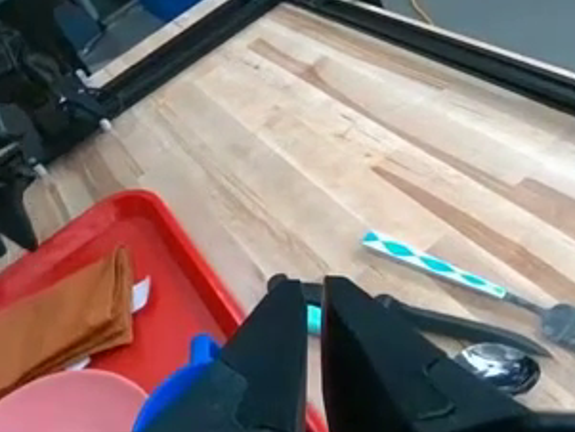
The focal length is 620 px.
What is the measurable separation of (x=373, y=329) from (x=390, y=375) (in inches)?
0.55

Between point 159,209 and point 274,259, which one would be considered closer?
point 274,259

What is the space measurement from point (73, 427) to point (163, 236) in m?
0.20

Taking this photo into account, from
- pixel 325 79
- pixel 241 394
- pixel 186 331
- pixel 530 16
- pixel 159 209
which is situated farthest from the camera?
pixel 530 16

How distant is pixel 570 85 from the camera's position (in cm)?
52.6

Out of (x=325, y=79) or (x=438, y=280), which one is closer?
(x=438, y=280)

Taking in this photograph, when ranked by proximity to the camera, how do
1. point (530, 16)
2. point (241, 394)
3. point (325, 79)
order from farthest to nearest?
point (530, 16) → point (325, 79) → point (241, 394)

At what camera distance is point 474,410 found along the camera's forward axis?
63 millimetres

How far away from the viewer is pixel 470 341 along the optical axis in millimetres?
414

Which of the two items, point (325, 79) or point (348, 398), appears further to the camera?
point (325, 79)

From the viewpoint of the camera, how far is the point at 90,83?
0.94 meters

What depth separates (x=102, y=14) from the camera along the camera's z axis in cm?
329.9

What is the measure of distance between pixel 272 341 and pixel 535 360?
0.35m

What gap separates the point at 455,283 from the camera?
44.7cm

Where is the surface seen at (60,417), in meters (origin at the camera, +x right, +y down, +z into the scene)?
(-0.184, 0.163, 0.493)

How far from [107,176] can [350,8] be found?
36.6cm

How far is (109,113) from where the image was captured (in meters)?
0.84

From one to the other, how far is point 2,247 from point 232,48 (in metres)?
0.43

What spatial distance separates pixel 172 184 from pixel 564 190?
1.277 ft

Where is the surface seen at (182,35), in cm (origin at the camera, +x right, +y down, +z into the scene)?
(-15.7, -26.9, 90.4)

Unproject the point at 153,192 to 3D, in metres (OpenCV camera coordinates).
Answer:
(-0.149, -0.027, 0.680)

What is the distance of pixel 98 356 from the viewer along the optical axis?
532 mm

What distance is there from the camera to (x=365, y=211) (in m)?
0.53
